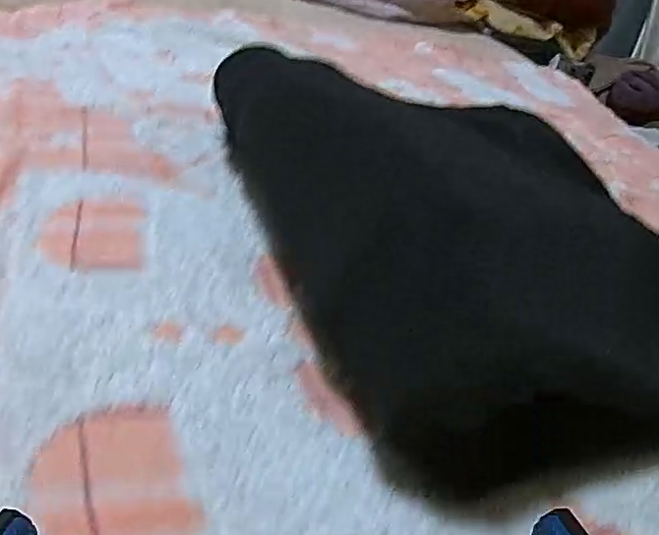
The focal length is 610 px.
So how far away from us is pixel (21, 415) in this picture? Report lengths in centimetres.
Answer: It's about 15.7 centimetres away.
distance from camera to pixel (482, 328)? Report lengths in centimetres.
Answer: Estimated at 15.3 centimetres.
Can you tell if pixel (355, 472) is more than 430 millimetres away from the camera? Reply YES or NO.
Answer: NO
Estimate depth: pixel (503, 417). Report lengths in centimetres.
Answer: 16.1 centimetres from the camera.
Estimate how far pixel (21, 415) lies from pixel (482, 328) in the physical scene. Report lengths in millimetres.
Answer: Estimated: 133 millimetres.
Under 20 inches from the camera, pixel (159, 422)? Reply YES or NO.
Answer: YES
